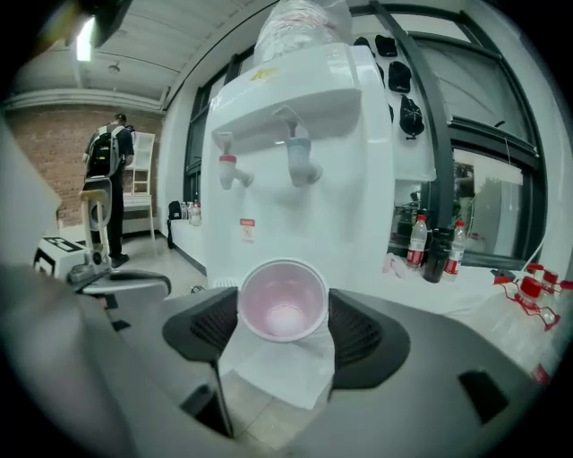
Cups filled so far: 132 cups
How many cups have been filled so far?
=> So far, 132 cups have been filled.
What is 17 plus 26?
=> 43
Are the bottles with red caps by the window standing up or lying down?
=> They are standing upright.
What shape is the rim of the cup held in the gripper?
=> Round
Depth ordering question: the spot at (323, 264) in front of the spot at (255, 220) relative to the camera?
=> Yes.
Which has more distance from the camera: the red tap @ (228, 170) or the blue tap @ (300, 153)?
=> The red tap.
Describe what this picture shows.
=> A gripper holds a pale pink cup in front of a white water dispenser, with a person wearing a backpack in the background on the left and bottles by a window on the right.
